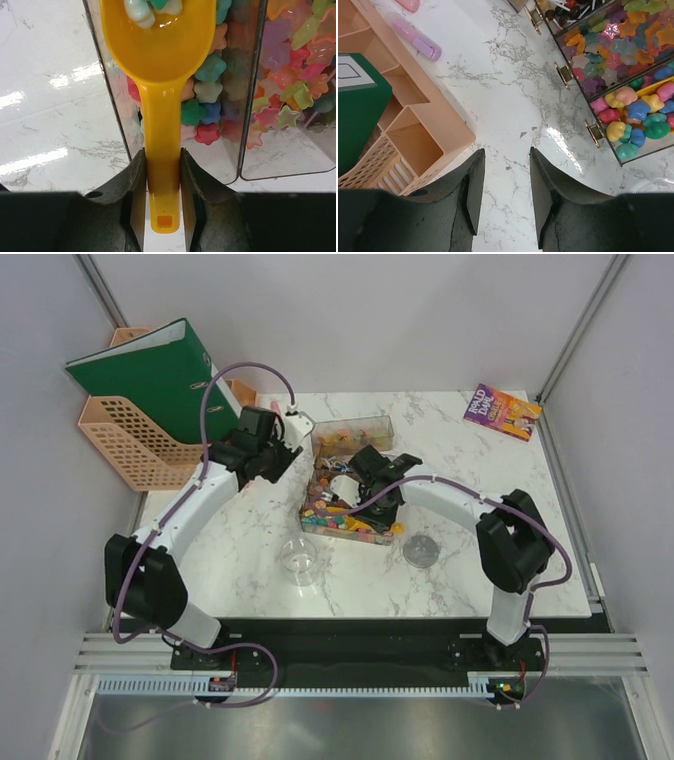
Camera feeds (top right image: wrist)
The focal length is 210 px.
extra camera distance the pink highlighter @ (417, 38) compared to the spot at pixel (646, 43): 96 mm
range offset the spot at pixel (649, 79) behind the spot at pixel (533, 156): 104 mm
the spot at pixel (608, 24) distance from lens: 243 mm
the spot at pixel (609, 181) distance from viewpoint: 291 mm
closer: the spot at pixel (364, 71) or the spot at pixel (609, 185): The spot at pixel (364, 71)
